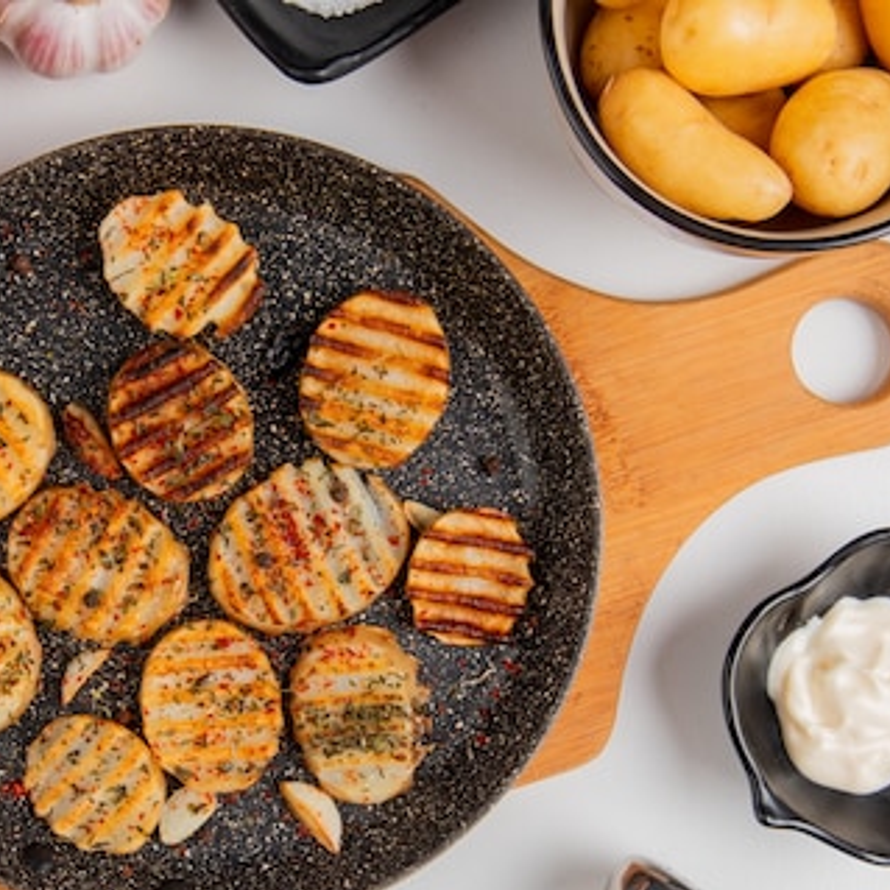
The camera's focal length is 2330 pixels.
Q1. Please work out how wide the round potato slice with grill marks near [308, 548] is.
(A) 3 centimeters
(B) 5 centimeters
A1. B

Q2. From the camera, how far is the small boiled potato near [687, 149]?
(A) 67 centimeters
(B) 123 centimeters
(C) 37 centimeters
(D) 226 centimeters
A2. A

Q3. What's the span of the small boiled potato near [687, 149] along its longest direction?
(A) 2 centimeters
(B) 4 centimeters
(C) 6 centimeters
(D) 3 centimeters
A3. C

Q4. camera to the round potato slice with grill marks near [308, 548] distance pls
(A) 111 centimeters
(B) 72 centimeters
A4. B

